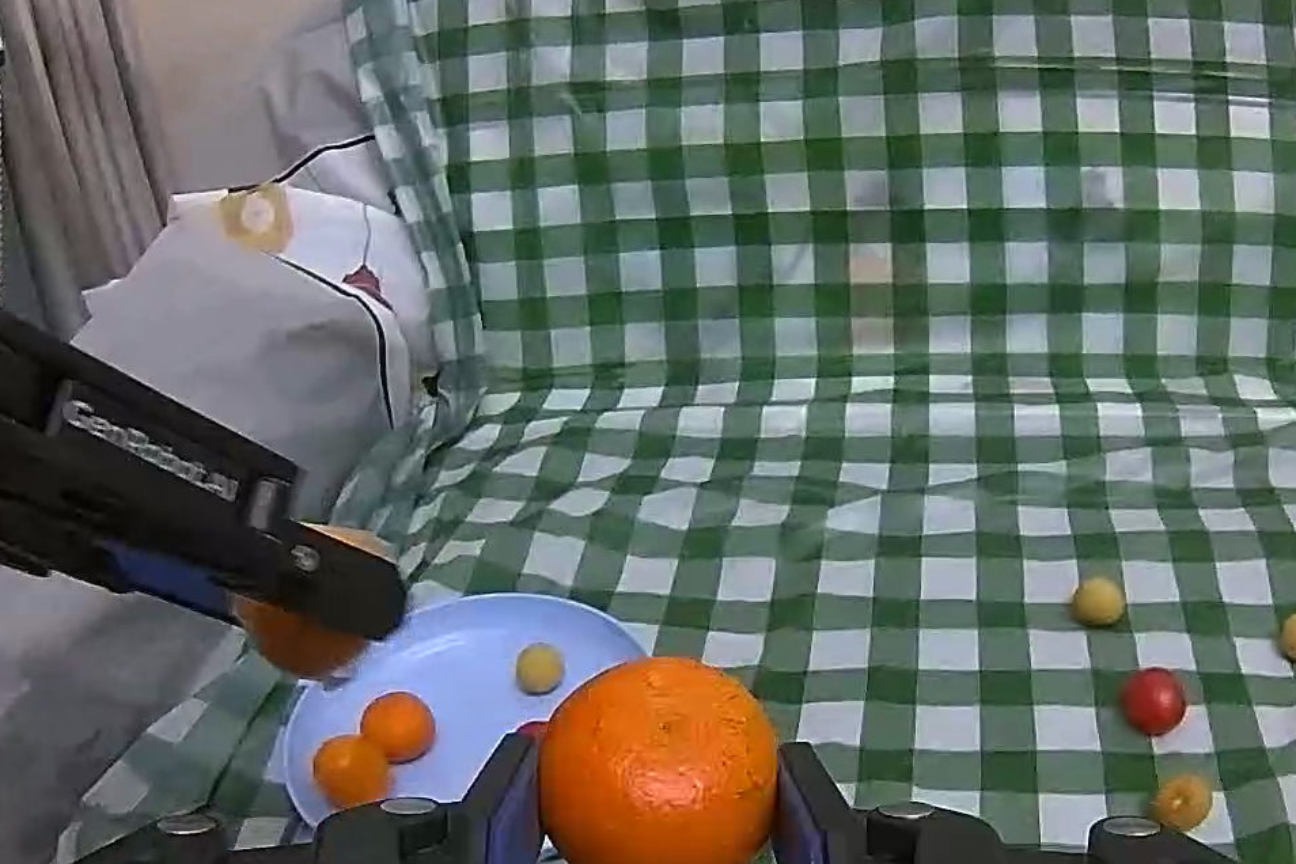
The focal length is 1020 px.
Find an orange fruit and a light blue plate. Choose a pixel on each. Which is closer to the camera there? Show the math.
Orange fruit: at (656, 764), depth ≈ 11.7 cm
Light blue plate: at (453, 654), depth ≈ 55.2 cm
Compare the depths: 11.7 < 55.2
Closer to the camera: orange fruit
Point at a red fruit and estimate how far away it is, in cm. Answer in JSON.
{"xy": [1155, 703], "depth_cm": 44.3}
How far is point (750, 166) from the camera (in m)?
0.728
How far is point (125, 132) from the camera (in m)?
1.004
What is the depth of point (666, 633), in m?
0.569
